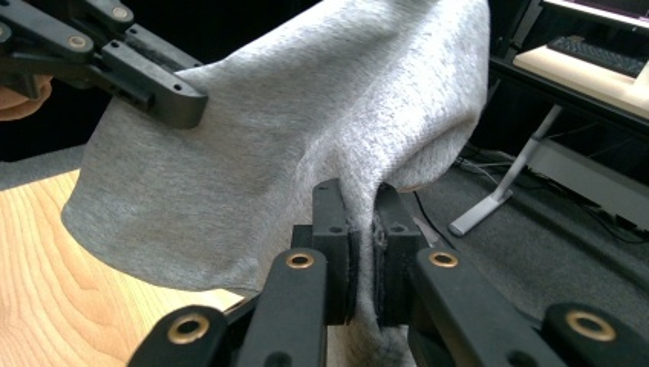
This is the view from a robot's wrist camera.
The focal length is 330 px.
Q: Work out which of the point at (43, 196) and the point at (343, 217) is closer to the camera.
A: I'd say the point at (343, 217).
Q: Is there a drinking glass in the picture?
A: No, there is no drinking glass in view.
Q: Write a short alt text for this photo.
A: Black robot grippers hold up a piece of grey fabric beside a light wood surface.
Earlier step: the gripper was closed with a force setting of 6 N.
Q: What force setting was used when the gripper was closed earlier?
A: The gripper was closed with a force setting of 6 N.
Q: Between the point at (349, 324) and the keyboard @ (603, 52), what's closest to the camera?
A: The point at (349, 324) is closer.
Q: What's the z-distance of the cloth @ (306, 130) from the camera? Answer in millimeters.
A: That's 161 mm.
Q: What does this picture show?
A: A black gripper in the foreground pinches heather grey fabric while another black gripper is at its upper left, with a wooden surface below and a desk with a keyboard in the background.
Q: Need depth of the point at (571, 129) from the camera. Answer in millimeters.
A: Roughly 1474 mm from the viewpoint.
